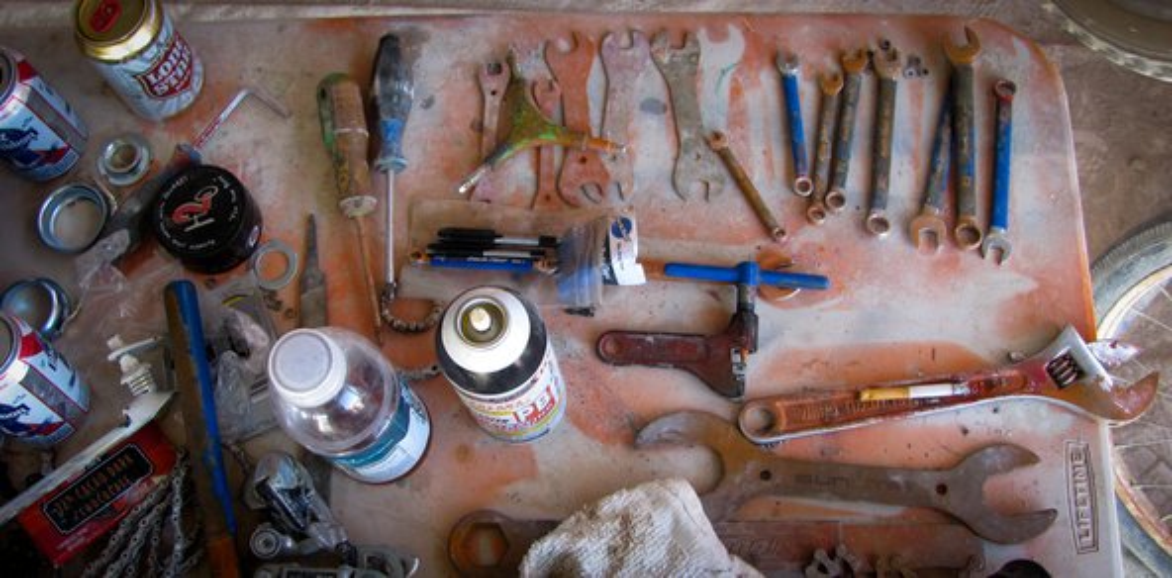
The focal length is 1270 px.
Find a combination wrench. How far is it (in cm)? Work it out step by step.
Location: (965, 137)
Opposite edges: (965, 26), (967, 248)
Size in pixels = sqrt((967 - 965)^2 + (248 - 26)^2) = 222 px
Real size: about 16.9 cm
Depth = focal length * real size / size in pixels = 1270 * 16.9 / 222 = 96.7 cm
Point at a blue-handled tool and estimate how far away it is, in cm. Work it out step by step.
Location: (707, 347)
Opposite edges: (604, 361), (822, 276)
Size in pixels = sqrt((822 - 604)^2 + (361 - 276)^2) = 234 px
Real size: about 17.0 cm
Depth = focal length * real size / size in pixels = 1270 * 17.0 / 234 = 92.3 cm
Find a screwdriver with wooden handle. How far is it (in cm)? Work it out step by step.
Location: (349, 165)
Opposite edges: (335, 74), (381, 343)
Size in pixels = sqrt((381 - 335)^2 + (343 - 74)^2) = 273 px
Real size: about 20.6 cm
Depth = focal length * real size / size in pixels = 1270 * 20.6 / 273 = 95.8 cm
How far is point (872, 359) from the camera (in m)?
0.934
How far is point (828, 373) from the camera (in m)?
0.932
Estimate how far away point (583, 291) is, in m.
0.924
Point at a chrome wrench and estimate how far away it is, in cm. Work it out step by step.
Location: (1002, 175)
Opposite edges: (998, 264), (1006, 80)
Size in pixels = sqrt((1006 - 998)^2 + (264 - 80)^2) = 184 px
Real size: about 13.9 cm
Depth = focal length * real size / size in pixels = 1270 * 13.9 / 184 = 95.9 cm
